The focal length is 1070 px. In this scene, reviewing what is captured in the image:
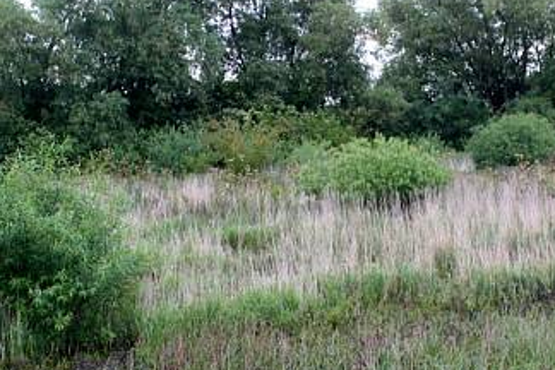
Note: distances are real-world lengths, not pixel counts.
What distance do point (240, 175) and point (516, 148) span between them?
6.27 metres

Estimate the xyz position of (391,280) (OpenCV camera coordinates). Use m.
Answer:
(0.98, 0.82, 9.12)

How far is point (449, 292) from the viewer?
8.66 m

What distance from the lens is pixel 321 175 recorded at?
15.1 m

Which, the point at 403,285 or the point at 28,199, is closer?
the point at 28,199

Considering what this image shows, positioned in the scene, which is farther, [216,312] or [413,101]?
[413,101]

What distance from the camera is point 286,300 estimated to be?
8.55 metres

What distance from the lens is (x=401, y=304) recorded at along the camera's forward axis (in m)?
8.47

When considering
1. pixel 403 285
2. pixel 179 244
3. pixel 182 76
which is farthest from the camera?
pixel 182 76

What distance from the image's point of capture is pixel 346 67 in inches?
1463

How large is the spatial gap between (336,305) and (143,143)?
23072mm

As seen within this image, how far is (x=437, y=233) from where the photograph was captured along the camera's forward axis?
1100cm

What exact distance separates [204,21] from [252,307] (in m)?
28.7

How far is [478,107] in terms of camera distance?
37927 mm

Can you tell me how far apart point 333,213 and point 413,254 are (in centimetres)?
288

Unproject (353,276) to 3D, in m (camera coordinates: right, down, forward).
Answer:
(0.67, 0.80, 9.30)

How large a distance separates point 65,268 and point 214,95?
2844 cm

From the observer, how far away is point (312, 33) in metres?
36.8

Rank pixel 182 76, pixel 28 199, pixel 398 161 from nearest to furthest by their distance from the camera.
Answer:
pixel 28 199 → pixel 398 161 → pixel 182 76

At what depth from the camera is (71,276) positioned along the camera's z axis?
7586mm

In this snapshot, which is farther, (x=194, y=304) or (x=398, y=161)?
(x=398, y=161)

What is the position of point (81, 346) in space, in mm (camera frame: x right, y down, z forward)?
(-1416, 1168, 7618)

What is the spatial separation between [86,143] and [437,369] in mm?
26236
